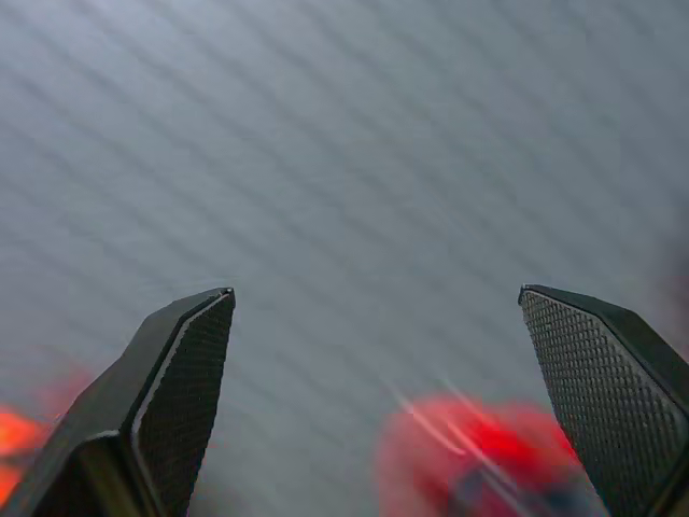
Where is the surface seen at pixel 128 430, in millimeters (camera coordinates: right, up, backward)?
(-30, -24, -59)

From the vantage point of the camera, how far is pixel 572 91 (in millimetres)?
197

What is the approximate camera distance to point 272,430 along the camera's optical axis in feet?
0.68

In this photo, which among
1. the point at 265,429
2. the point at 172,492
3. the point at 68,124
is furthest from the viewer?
the point at 265,429

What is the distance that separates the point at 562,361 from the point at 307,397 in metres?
0.14

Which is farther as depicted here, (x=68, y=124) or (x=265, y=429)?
(x=265, y=429)

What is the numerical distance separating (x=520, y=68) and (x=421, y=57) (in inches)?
1.84

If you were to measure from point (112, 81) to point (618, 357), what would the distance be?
0.20m

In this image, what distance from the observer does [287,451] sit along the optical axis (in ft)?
0.70

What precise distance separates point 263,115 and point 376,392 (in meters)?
0.14

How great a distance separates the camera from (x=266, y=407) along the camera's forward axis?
0.673 ft

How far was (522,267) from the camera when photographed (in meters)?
0.21

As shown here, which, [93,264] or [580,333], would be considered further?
[93,264]

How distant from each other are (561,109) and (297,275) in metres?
0.15

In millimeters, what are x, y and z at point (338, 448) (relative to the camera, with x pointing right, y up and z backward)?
(-3, -95, -215)

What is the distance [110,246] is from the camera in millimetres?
184

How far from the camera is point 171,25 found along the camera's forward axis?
179 millimetres

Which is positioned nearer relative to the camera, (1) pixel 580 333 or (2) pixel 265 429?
(1) pixel 580 333

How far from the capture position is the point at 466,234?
0.20 meters

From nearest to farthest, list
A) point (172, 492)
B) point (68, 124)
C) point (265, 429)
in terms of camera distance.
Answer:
point (172, 492)
point (68, 124)
point (265, 429)

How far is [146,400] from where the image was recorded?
0.207 ft

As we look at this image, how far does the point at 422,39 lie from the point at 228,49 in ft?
0.28

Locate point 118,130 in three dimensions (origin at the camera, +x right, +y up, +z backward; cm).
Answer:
(-9.7, 5.6, -18.2)
